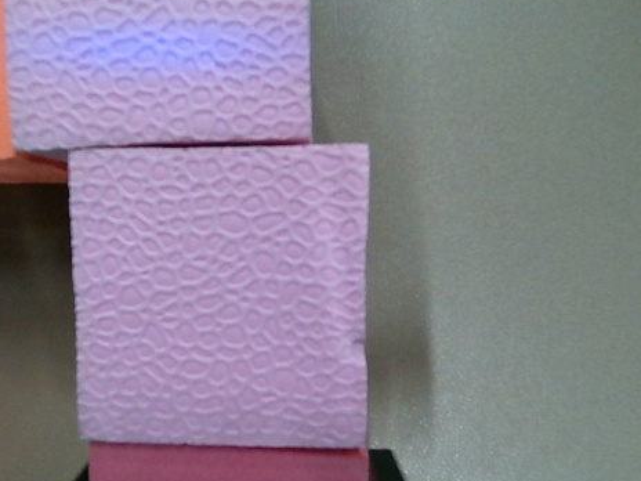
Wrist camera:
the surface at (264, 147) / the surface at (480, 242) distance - 9cm
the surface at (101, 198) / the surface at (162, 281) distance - 2cm
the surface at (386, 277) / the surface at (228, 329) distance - 7cm
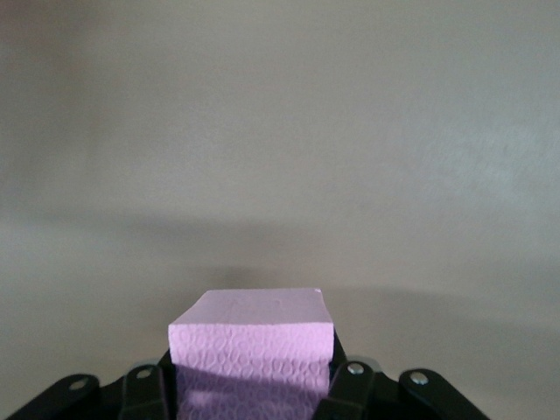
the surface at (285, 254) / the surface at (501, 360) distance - 19cm
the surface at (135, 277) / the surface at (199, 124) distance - 15cm
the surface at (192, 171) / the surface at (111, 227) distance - 9cm
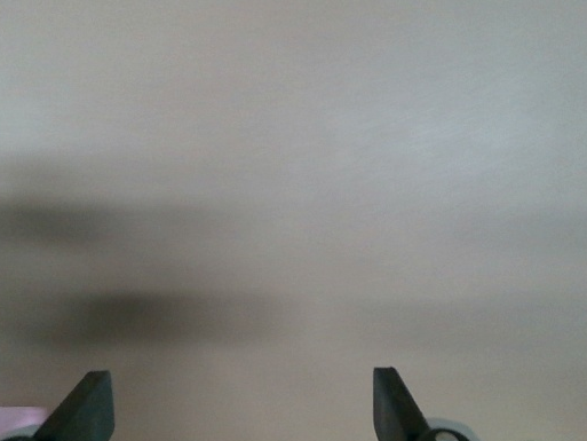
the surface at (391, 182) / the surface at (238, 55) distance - 15cm
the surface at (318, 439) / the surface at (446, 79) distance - 30cm
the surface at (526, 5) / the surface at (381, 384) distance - 32cm
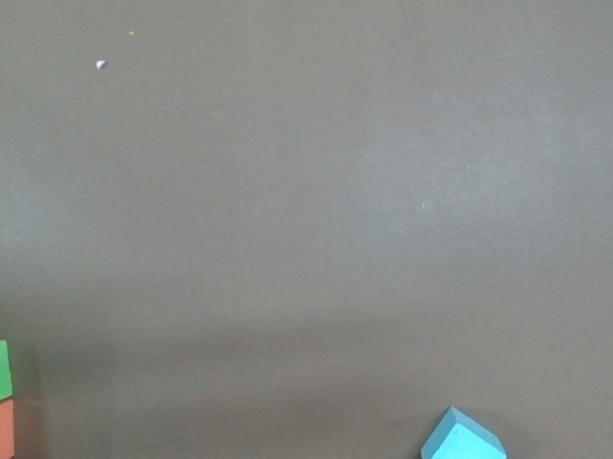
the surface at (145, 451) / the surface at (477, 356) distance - 37cm
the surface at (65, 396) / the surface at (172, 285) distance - 17cm
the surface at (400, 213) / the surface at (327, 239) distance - 8cm
